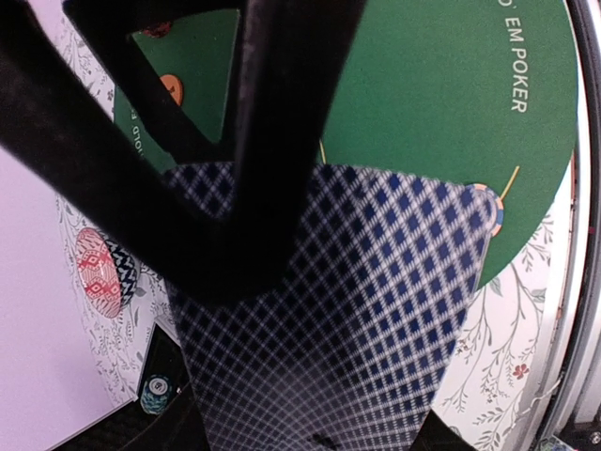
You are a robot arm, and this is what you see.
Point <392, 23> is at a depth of 7.9 in.
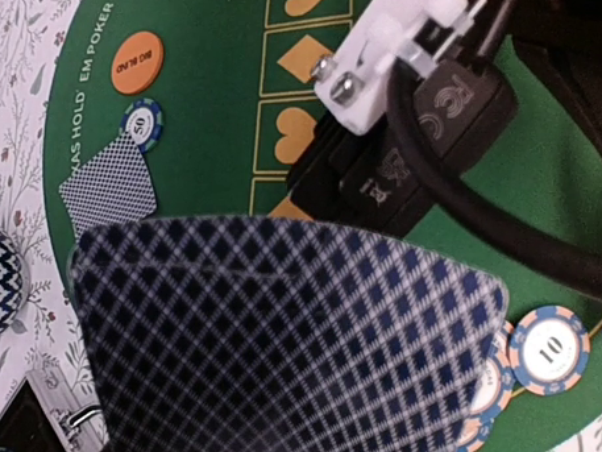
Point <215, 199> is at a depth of 10.2 in.
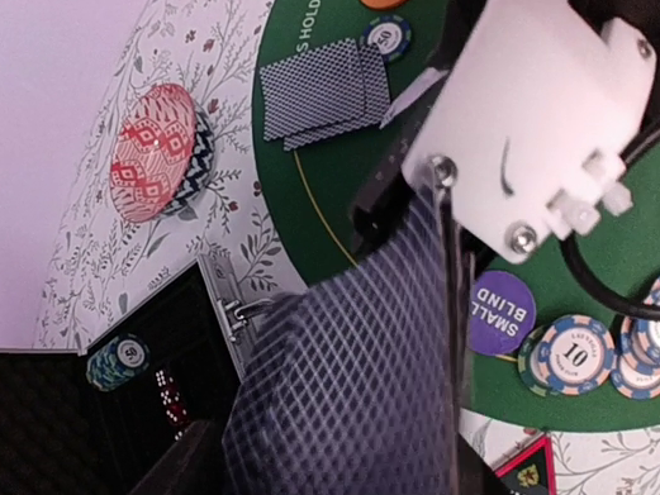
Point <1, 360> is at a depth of 12.1 in.
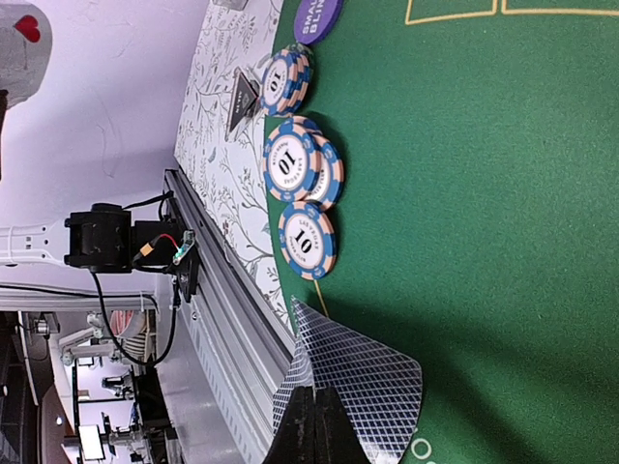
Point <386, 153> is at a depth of 5.0 in.
